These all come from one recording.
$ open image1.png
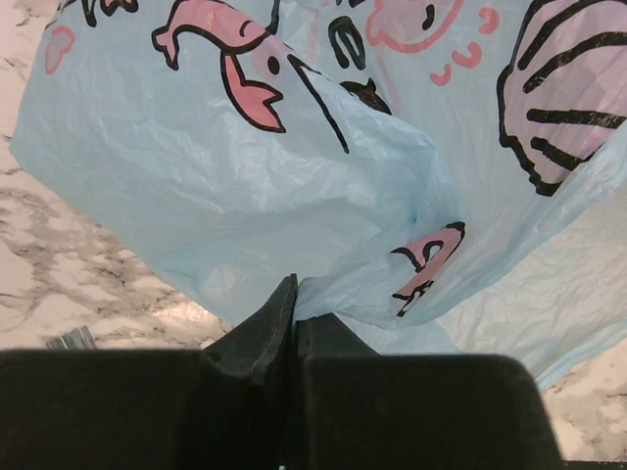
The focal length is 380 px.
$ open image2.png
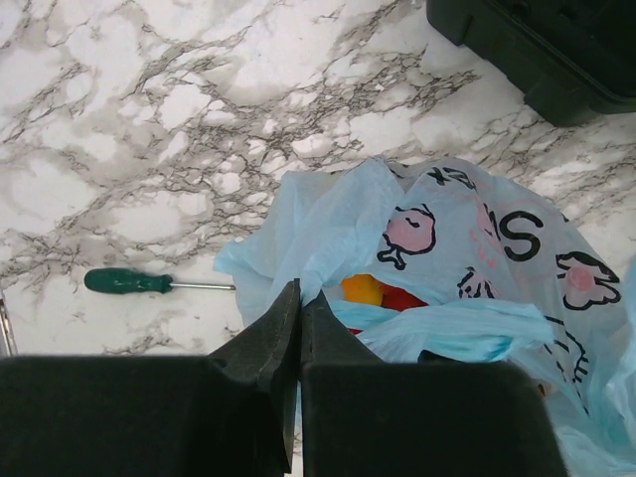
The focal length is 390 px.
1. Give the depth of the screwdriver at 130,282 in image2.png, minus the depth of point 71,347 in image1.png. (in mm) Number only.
110
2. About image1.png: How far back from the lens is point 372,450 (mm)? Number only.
28
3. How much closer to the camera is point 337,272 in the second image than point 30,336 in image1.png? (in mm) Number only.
129
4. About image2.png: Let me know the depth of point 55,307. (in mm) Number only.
423
